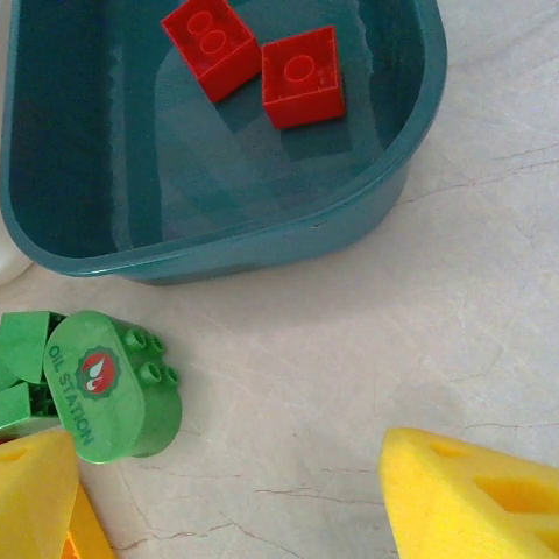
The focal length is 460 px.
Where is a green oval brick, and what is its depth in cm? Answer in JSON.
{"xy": [112, 383], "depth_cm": 17.8}
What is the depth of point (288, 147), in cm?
20.8
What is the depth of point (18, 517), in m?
0.069
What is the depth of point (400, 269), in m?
0.179
